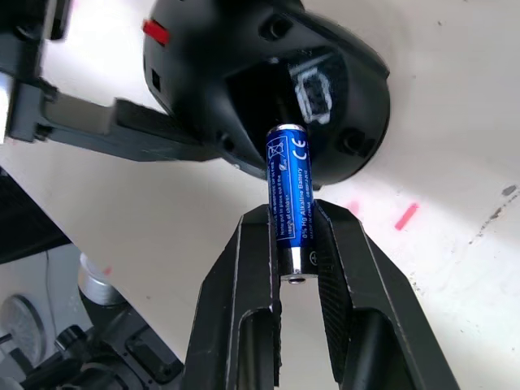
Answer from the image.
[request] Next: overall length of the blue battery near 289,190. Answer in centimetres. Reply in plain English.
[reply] Around 5 centimeters long.
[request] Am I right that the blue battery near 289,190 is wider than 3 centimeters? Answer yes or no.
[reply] no
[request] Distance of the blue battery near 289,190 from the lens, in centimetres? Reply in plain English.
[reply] That's 9 centimeters.
